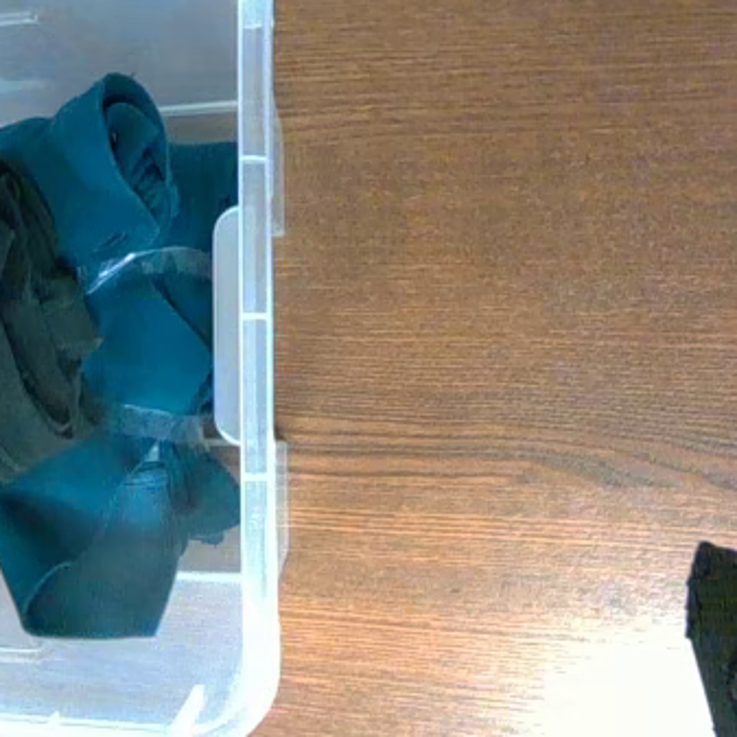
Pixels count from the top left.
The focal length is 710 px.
remaining gripper advance to the blue cloth at (x=92, y=521) - 16.4 centimeters
sideways offset of the blue cloth at (x=92, y=521) from fingertips - 8.4 centimeters left
